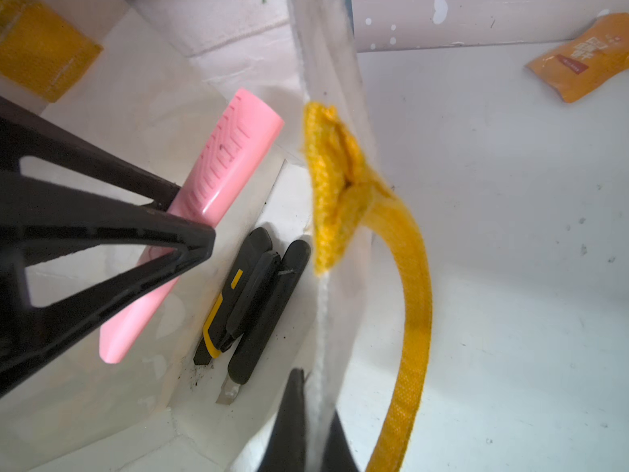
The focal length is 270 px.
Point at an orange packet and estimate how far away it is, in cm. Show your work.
Pixel: (617, 45)
Edge pixels: (584, 32), (608, 78)
Apparent size = √((608 − 584)² + (78 − 32)²) = 52 px
Physical size ≈ 5.3 cm
Depth = focal length × physical size / apparent size = 270 × 5.3 / 52 = 27.5 cm
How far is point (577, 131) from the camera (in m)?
0.261
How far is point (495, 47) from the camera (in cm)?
32.0
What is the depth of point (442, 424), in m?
0.220
